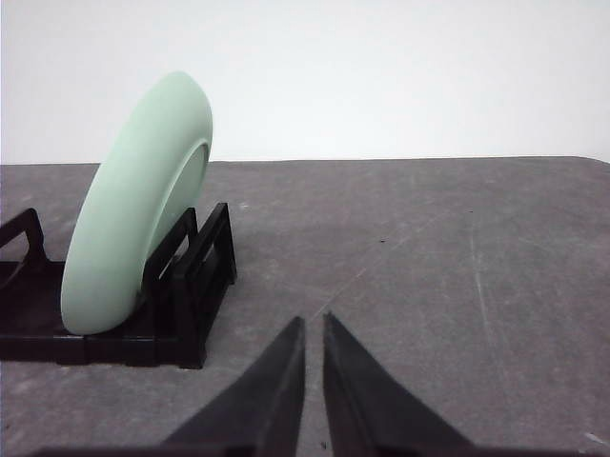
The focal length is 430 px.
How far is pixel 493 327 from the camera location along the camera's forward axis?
1.121 feet

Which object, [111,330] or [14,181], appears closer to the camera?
[111,330]

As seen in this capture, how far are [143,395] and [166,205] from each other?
0.419ft

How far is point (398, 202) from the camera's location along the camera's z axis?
566 millimetres

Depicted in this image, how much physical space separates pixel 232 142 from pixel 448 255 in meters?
0.43

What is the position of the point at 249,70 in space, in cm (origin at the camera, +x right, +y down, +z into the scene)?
(-10.1, -24.7, 68.2)

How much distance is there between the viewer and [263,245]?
1.538 ft

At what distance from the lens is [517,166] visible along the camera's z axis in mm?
682

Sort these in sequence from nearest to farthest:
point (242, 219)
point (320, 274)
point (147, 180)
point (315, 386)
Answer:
point (147, 180) < point (315, 386) < point (320, 274) < point (242, 219)

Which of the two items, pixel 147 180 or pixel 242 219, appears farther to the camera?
pixel 242 219

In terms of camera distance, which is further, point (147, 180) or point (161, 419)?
point (161, 419)

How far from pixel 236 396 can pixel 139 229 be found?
18.9cm

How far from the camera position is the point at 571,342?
325 mm

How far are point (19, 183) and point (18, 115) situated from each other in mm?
136

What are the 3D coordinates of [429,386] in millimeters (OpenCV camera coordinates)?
(78, 106, 289)

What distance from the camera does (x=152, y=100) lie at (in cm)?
24.9

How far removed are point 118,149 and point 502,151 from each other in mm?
663

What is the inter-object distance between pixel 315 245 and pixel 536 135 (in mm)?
479

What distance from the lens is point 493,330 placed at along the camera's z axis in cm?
33.8

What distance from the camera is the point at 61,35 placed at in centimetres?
66.1

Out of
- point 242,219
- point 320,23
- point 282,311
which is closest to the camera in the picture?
point 282,311

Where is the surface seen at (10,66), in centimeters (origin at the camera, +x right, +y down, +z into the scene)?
(-47.7, -25.5, 67.9)

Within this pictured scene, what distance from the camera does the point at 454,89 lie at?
69.1cm
